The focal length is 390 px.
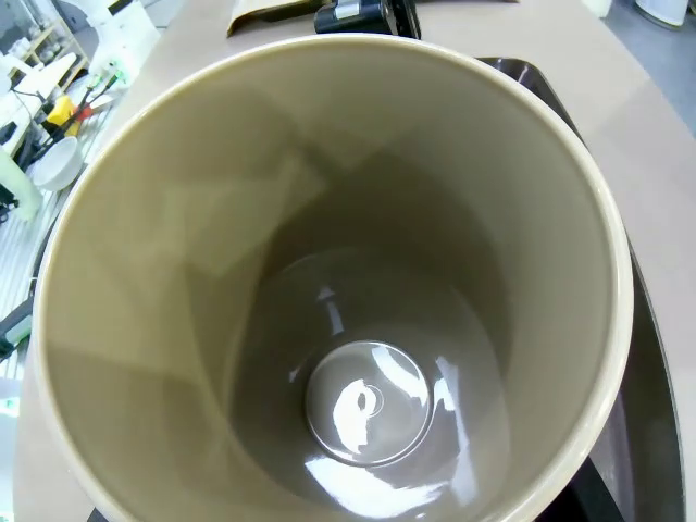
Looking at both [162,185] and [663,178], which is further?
[663,178]

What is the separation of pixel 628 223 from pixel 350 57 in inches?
8.64

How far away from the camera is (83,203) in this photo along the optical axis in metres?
0.075

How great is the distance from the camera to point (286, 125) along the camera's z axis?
0.333 feet

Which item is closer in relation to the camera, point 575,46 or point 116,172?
point 116,172

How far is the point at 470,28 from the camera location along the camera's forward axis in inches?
13.22

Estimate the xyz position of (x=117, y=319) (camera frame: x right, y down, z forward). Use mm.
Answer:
(-57, 12, 83)

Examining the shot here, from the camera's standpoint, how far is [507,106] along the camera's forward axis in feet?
0.246

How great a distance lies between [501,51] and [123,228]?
0.353 metres

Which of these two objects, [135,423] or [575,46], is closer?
[135,423]

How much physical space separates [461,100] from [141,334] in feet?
0.317

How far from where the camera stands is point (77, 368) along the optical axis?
0.065 m

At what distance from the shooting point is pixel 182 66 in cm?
40.0

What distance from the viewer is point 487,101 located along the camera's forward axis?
3.08 inches

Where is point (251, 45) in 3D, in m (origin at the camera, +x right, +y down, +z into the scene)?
(-0.115, -0.254, 0.386)

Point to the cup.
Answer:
(326,294)

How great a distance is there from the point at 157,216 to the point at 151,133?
0.073 ft

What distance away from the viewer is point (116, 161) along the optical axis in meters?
0.081
